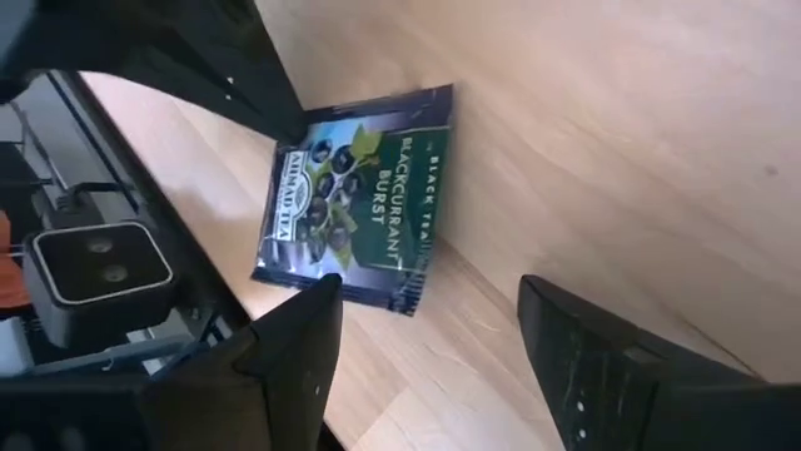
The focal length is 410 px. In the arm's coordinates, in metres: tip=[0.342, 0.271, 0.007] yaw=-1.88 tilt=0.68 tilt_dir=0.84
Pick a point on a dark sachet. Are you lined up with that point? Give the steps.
Dark sachet: pixel (354, 181)
Going straight down, the gripper lands at: (464, 283)
Offset right in the image: about -0.038 m
Offset up in the image: about 0.030 m
Image right, in the arm's axes = (cos(yaw), sin(yaw)) = (cos(-1.88), sin(-1.88)) = (-0.304, -0.953)
Image up, in the arm's axes = (-sin(yaw), cos(yaw)) = (0.953, -0.304)
Move = offset right * image right + offset up * image up = -0.038 * (-0.304, -0.953) + 0.030 * (0.953, -0.304) = (0.040, 0.027) m
Goal = tip + move = (0.342, 0.271) + (0.040, 0.027) = (0.382, 0.298) m
Distance to move = sqrt(0.040^2 + 0.027^2) = 0.048 m
Lined up (within 0.02 m)? 0.048 >= 0.02, so no
